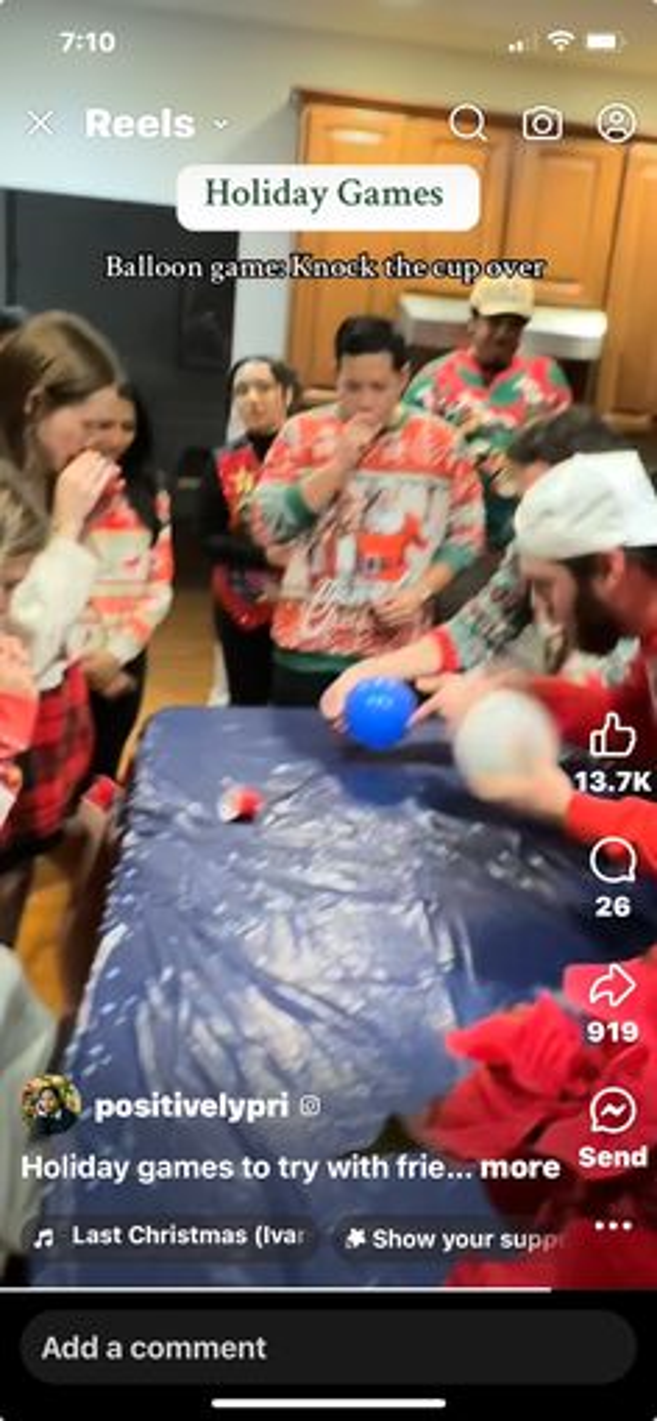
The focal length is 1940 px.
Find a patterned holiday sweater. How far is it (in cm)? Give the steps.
Position in the image: (363, 530)
Endpoints: (288, 656), (430, 416)
Size in the image = √((430 − 288)² + (656 − 416)²) = 279 px
True size ≈ 67.2 cm
Depth = focal length × true size ÷ size in the image = 1940 × 67.2 ÷ 279 = 467.3 cm
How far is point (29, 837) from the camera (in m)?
4.69
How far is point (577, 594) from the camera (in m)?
4.75
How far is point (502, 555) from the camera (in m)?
4.71
